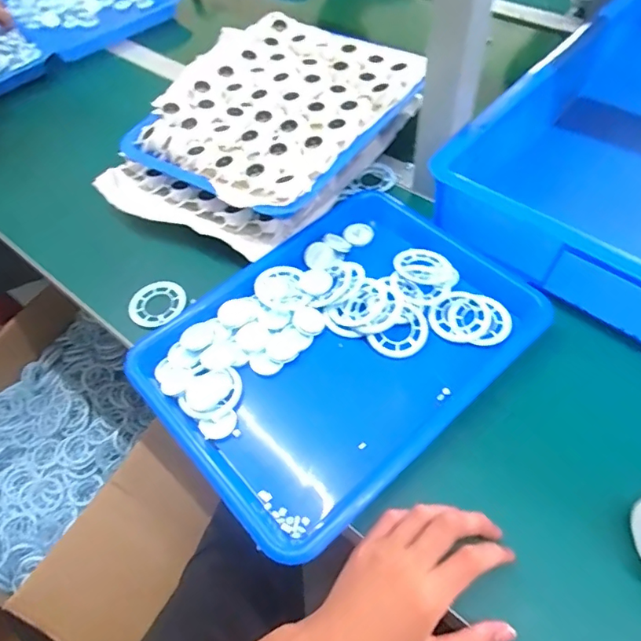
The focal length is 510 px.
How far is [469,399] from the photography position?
0.431 metres

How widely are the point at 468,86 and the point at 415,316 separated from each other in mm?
229

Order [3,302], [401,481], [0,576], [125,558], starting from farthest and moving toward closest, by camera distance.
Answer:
[3,302], [0,576], [125,558], [401,481]

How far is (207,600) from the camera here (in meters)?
0.576

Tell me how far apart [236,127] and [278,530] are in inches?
16.96

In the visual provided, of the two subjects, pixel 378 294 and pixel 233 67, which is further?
pixel 233 67

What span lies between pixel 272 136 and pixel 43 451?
72.5cm

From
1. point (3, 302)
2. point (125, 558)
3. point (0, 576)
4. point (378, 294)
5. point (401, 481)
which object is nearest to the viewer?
point (401, 481)

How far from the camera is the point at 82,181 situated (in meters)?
0.956

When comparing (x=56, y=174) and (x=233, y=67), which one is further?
(x=56, y=174)

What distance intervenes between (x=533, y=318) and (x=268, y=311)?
0.250 metres

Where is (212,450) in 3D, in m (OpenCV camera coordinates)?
(-0.093, 0.112, 0.443)

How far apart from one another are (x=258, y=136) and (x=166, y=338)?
251 mm

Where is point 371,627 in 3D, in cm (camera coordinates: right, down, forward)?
(3.3, 20.2, 33.7)

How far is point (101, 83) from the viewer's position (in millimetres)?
887

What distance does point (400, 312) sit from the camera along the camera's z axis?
49.0 cm

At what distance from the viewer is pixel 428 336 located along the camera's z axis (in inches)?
19.08

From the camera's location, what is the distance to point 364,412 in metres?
0.454

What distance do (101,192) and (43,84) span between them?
383 millimetres

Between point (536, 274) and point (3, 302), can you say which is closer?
point (536, 274)

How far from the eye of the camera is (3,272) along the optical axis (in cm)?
96.9

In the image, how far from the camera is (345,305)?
50.2cm

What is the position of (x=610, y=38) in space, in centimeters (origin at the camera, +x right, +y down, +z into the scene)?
(37.7, -36.6, 66.5)
